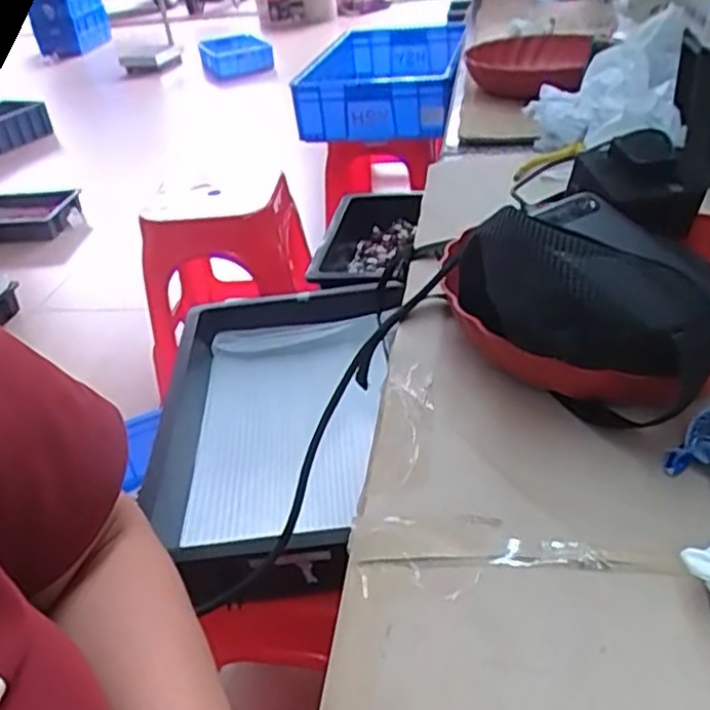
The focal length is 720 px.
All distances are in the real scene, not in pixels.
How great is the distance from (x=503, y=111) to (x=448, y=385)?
0.563m

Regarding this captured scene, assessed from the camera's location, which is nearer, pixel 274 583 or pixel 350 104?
pixel 274 583

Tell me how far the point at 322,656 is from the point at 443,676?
40.1cm

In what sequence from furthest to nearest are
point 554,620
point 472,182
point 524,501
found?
point 472,182
point 524,501
point 554,620

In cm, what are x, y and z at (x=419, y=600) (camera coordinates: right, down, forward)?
(3.2, 12.2, 35.8)

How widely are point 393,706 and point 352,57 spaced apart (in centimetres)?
190.7

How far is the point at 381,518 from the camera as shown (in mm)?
404

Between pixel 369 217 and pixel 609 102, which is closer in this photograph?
pixel 609 102

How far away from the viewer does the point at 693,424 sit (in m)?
0.403

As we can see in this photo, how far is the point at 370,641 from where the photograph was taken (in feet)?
1.132

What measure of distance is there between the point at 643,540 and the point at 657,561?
1.5 centimetres

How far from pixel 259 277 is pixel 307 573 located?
865 millimetres

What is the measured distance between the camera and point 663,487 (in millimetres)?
401

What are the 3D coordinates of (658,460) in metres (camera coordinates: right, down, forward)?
(0.174, 0.060, 0.412)

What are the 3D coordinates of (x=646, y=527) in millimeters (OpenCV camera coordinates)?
(151, 90, 373)

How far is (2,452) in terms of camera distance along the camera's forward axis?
0.856 feet

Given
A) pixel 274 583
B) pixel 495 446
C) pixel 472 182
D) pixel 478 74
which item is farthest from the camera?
pixel 478 74

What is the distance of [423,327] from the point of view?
0.562 m

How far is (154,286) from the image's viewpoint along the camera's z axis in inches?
56.80

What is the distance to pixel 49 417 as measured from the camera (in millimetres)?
292

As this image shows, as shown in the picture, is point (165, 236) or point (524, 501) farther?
point (165, 236)

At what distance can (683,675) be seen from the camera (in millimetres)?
307

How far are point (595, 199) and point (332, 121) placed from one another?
4.091ft
